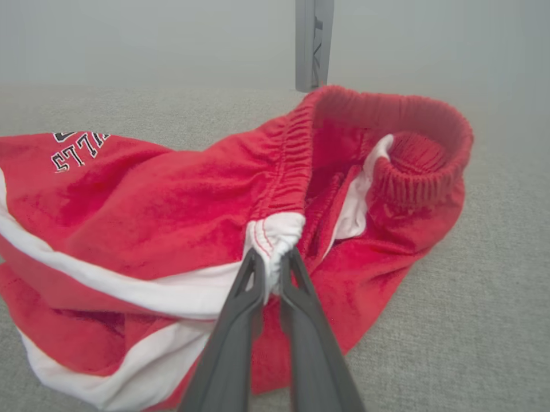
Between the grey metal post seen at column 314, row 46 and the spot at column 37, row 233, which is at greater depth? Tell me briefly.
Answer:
The grey metal post seen at column 314, row 46 is more distant.
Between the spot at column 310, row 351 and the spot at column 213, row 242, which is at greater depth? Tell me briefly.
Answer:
The spot at column 213, row 242 is more distant.
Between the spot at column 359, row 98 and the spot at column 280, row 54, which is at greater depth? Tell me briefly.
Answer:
The spot at column 280, row 54 is more distant.
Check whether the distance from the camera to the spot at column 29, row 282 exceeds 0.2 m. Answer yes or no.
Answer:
no
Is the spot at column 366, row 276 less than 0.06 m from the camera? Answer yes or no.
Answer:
no
